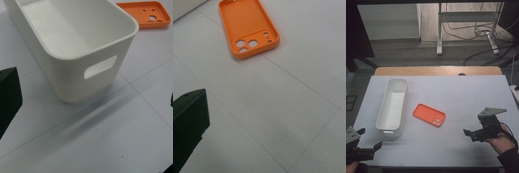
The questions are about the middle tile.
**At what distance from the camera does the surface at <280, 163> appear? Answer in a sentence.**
From the viewpoint of this photo, the surface at <280, 163> is 16.2 centimeters away.

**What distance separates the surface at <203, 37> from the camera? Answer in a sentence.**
The distance between the lens and the surface at <203, 37> is 27.8 centimeters.

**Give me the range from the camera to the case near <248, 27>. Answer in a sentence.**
Measured from the camera, the case near <248, 27> is 26.8 centimeters away.

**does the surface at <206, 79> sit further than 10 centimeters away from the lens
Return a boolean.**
true

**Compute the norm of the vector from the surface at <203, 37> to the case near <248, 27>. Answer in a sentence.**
Between the surface at <203, 37> and the case near <248, 27>, the distance is 8.0 centimeters.

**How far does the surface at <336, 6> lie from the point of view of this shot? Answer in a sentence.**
Relative to the camera, the surface at <336, 6> sits at a depth of 25.9 centimeters.

